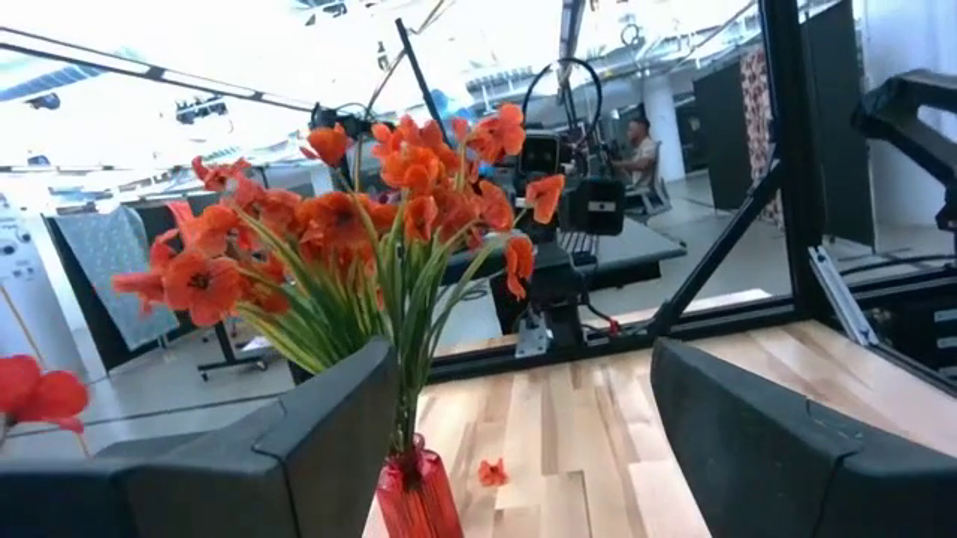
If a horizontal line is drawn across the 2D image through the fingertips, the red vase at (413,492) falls below it.
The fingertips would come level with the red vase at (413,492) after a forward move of 17.2 centimeters.
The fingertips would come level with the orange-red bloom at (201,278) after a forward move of 12.6 centimeters.
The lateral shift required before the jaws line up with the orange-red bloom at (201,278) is 15.0 centimeters left.
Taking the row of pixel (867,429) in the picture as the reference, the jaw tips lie above it.
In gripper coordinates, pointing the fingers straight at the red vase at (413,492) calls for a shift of 6.0 centimeters left and 20.7 centimeters down.
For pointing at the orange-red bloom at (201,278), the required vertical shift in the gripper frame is down.
